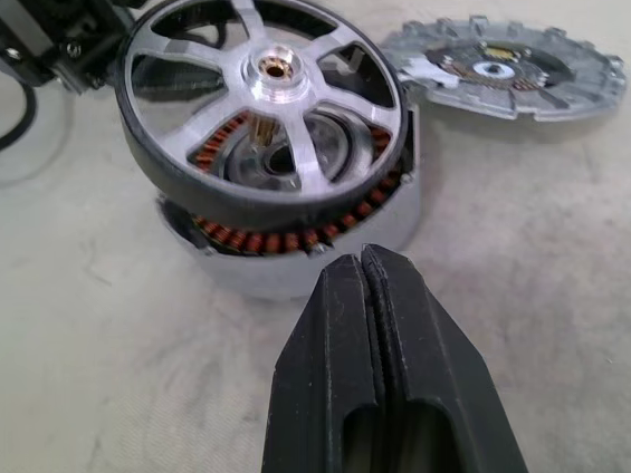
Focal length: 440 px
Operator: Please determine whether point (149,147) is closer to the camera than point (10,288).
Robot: yes
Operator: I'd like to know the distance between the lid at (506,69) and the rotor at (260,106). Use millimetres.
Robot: 106 millimetres
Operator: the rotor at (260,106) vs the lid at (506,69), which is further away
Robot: the lid
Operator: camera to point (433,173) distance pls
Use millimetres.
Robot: 162 millimetres
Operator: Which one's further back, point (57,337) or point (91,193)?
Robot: point (91,193)
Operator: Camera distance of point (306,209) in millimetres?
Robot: 118 millimetres
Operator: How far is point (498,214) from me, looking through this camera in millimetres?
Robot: 145 millimetres
